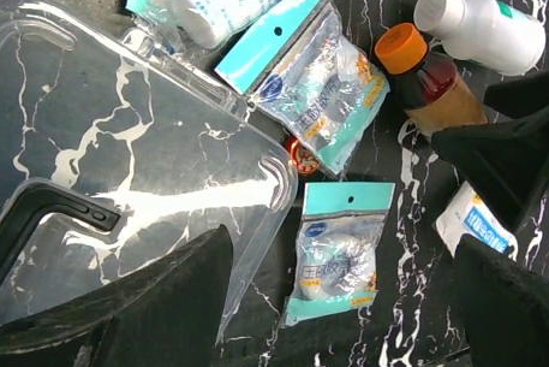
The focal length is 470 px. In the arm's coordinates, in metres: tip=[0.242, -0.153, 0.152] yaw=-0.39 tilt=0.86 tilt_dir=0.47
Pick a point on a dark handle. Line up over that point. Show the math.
Dark handle: pixel (27, 208)
Spot straight below the gripper: (191, 166)
Error right in the image ≈ -0.077 m
Error up in the image ≈ -0.004 m
Image right, in the arm's axes = (cos(yaw), sin(yaw)) = (cos(-0.39), sin(-0.39)) = (0.925, -0.380)
Image up, in the arm's axes = (-sin(yaw), cos(yaw)) = (0.380, 0.925)
Move = error right * image right + error up * image up = -0.077 * (0.925, -0.380) + (-0.004) * (0.380, 0.925) = (-0.073, 0.026) m
Goal = tip + move = (0.242, -0.153) + (-0.073, 0.026) = (0.169, -0.127) m
Distance to move = sqrt((-0.073)^2 + 0.026^2) = 0.077 m
Already lined up (within 0.02 m)? 0.077 >= 0.02, so no
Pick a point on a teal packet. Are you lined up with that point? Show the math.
Teal packet: pixel (336, 260)
Spot straight below the gripper: (191, 166)
Error right in the image ≈ 0.084 m
Error up in the image ≈ -0.070 m
Image right, in the arm's axes = (cos(yaw), sin(yaw)) = (cos(-0.39), sin(-0.39)) = (0.925, -0.380)
Image up, in the arm's axes = (-sin(yaw), cos(yaw)) = (0.380, 0.925)
Move = error right * image right + error up * image up = 0.084 * (0.925, -0.380) + (-0.070) * (0.380, 0.925) = (0.051, -0.097) m
Goal = tip + move = (0.242, -0.153) + (0.051, -0.097) = (0.293, -0.250) m
Distance to move = sqrt(0.051^2 + (-0.097)^2) = 0.110 m
Lined up (within 0.02 m)? 0.110 >= 0.02, so no
